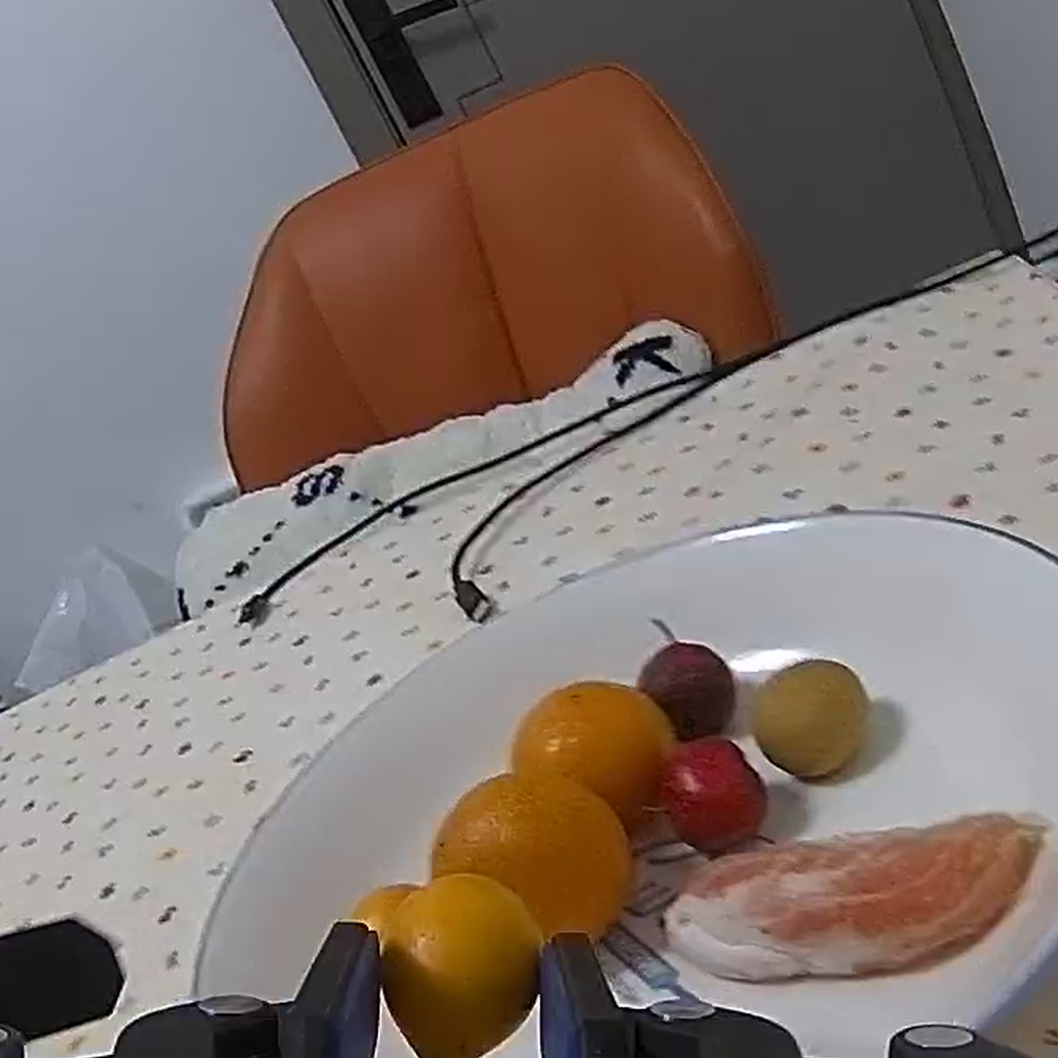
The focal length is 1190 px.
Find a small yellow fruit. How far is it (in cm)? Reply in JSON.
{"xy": [463, 944], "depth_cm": 13.2}
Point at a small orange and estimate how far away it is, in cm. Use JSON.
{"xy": [604, 736], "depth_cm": 25.9}
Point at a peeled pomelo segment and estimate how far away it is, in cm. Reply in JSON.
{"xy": [904, 895], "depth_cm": 19.4}
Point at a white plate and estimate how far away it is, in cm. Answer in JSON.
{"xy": [1001, 672], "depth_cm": 23.1}
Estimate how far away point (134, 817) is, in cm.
42.8
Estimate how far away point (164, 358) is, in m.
1.72
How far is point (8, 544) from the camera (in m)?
1.86
